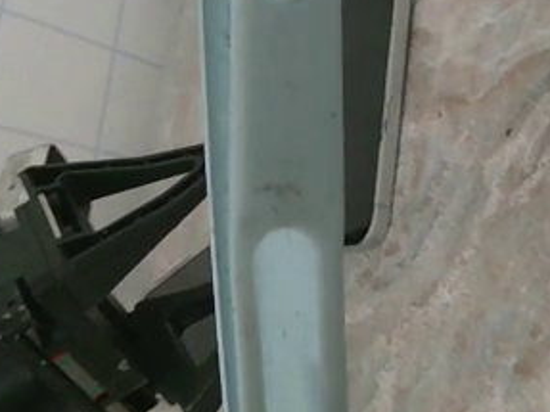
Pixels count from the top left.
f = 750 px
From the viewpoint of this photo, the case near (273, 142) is 6.8cm away.
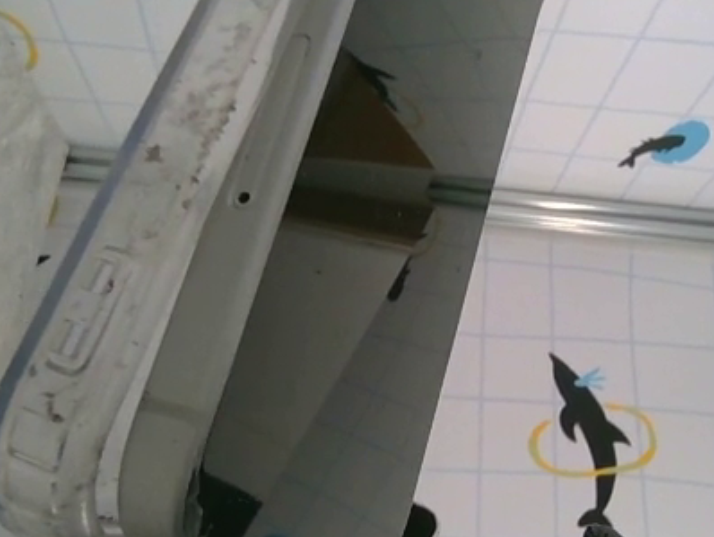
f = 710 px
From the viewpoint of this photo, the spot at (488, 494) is 67.2cm away.
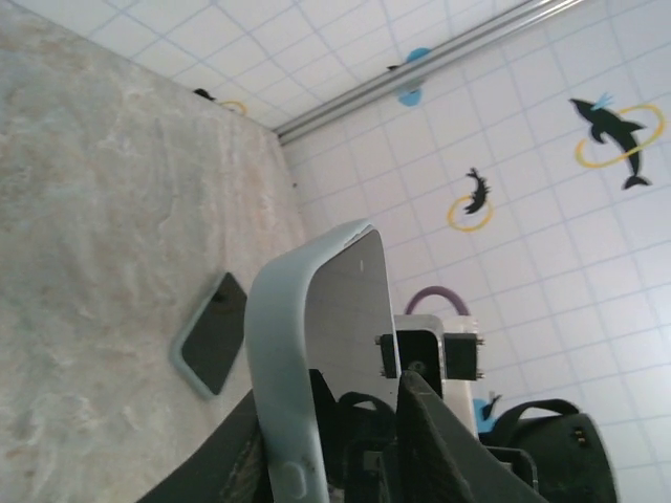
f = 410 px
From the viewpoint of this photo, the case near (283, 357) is 6.8cm away.
